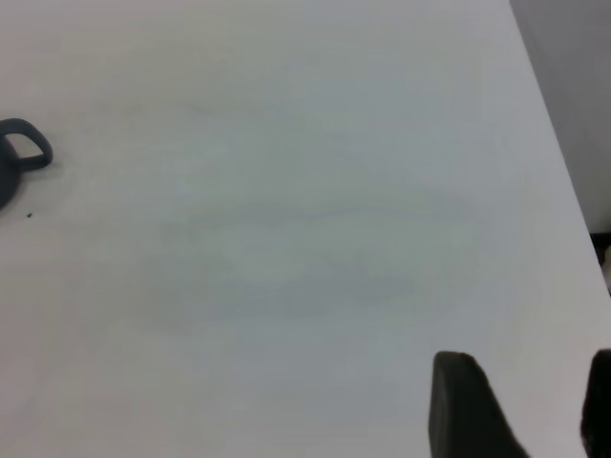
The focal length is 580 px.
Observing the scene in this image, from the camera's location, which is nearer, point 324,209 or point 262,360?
point 262,360

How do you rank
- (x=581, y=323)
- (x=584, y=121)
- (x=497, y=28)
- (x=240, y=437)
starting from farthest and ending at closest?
(x=584, y=121)
(x=497, y=28)
(x=581, y=323)
(x=240, y=437)

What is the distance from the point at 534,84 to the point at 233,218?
0.38m

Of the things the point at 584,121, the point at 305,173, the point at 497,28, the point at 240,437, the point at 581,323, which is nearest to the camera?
the point at 240,437

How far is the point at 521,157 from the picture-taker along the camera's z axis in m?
0.61

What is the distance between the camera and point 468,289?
53.1 centimetres

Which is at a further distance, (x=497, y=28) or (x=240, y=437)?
(x=497, y=28)

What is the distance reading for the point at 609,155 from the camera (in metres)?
1.20

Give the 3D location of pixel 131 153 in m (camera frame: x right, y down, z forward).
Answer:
(-0.172, -0.082, 0.593)

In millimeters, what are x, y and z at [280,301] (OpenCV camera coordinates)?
(-18, 61, 516)

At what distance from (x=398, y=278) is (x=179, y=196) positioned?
225mm

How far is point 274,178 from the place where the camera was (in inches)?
23.05

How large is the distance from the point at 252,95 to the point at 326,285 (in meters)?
0.24

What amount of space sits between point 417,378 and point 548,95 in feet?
2.40

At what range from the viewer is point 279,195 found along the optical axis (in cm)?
57.5

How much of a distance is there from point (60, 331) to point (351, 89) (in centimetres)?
39.2

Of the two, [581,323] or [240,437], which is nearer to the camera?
[240,437]

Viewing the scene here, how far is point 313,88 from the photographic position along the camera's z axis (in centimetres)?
65.2

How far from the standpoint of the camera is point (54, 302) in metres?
0.51

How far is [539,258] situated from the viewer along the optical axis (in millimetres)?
552

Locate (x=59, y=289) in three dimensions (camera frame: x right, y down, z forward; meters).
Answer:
(-0.211, 0.049, 0.513)

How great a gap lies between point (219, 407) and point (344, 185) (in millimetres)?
248

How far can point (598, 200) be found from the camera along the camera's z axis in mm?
1349
